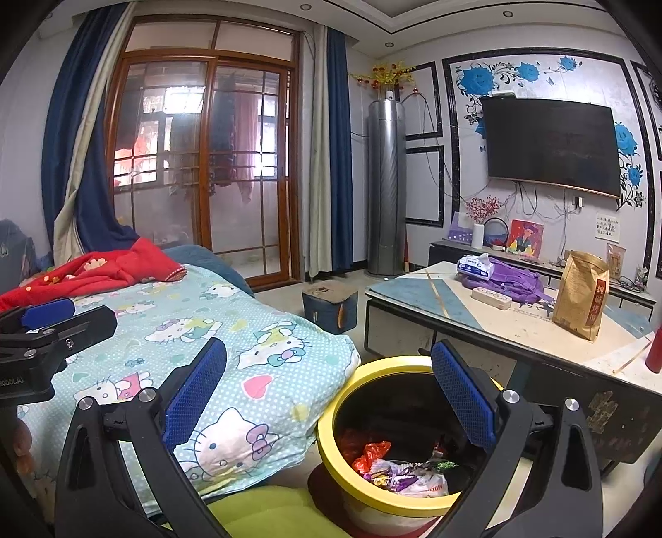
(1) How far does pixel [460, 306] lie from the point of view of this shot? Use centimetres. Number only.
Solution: 78.3
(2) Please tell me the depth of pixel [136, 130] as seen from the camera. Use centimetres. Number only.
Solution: 129.7
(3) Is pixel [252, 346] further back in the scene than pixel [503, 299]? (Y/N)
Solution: N
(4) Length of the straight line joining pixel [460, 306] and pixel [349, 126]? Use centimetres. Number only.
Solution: 201.9
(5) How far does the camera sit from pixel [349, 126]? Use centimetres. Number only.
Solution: 212.3
